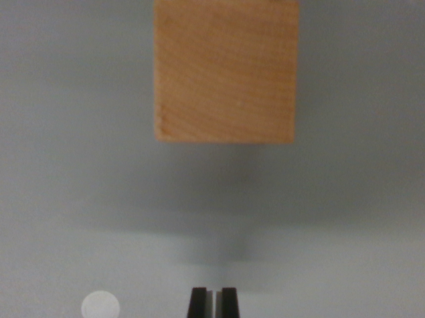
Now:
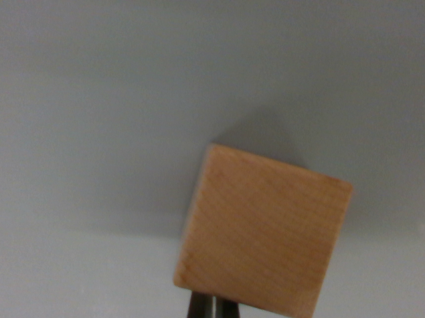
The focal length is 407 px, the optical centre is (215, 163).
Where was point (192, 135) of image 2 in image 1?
out of view
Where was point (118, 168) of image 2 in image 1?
out of view
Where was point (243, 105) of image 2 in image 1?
out of view
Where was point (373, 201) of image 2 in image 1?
out of view
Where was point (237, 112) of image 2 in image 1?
out of view
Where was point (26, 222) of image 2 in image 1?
out of view
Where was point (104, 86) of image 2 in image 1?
out of view
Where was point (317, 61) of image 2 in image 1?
out of view
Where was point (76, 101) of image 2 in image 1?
out of view
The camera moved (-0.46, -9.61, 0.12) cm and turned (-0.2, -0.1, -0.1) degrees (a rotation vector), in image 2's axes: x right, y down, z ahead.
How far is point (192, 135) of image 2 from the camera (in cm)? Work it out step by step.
Same point in image 1: out of view, so can't triangulate
Estimated depth ≈ 15.9 cm
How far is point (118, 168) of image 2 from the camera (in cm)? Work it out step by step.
Same point in image 1: out of view, so can't triangulate
Estimated depth ≈ 15.8 cm
